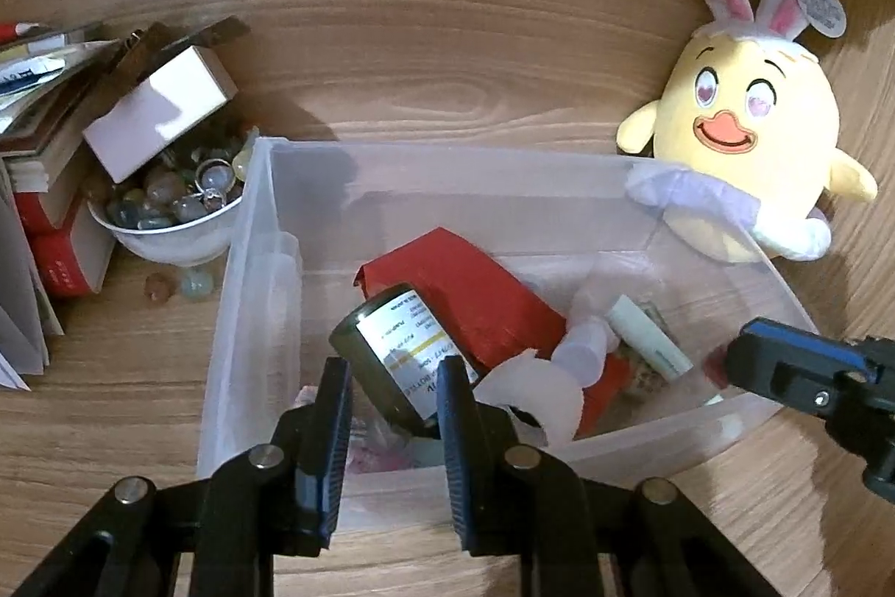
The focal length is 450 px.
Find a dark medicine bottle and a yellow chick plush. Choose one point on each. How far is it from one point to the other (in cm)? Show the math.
Dark medicine bottle: at (391, 341), depth ≈ 15.7 cm
Yellow chick plush: at (747, 112), depth ≈ 21.6 cm
Difference in the image plane ≈ 26.0 cm
Depth difference = 21.6 − 15.7 = 5.9 cm
Total distance = √(difference in the image plane² + depth difference²) = √(26.0² + 5.9²) = 26.7 cm
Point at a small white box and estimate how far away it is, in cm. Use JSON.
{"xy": [182, 92], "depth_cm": 18.6}
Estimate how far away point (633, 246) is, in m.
0.284
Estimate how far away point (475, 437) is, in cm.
8.4
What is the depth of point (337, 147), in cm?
20.8
